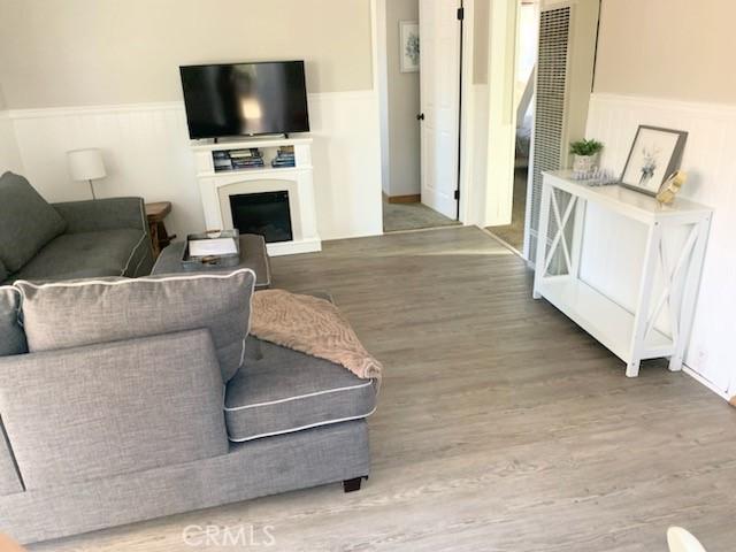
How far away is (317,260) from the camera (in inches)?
175

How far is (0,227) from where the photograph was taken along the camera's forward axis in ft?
9.68

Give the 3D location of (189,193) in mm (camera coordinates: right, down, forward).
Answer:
(-1548, -712, 4641)

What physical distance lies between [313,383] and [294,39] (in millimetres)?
3436

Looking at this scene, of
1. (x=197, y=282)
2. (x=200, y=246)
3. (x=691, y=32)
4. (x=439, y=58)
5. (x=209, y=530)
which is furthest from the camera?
(x=439, y=58)

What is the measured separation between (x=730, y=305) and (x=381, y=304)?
193 centimetres

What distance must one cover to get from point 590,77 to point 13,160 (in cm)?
422

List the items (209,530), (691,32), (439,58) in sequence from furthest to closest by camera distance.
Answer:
(439,58) → (691,32) → (209,530)

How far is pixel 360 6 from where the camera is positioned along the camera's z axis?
14.3 ft

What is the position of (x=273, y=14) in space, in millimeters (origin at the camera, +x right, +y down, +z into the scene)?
(-753, -2078, 4258)

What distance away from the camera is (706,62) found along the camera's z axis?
2369 mm

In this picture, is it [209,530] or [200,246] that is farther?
[200,246]

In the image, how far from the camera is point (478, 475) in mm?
2057

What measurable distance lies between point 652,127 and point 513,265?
1615 mm

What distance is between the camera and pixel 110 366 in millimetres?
1535

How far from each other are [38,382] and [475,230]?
4070 millimetres

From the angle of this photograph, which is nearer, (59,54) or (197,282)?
(197,282)

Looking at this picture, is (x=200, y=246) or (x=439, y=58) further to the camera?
(x=439, y=58)

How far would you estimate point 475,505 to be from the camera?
6.31 ft

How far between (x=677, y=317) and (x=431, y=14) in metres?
3.82

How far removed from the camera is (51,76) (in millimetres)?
4145

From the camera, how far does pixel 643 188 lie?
2732 mm

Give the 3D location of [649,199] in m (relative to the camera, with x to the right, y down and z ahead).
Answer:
(1.37, -0.37, 2.62)
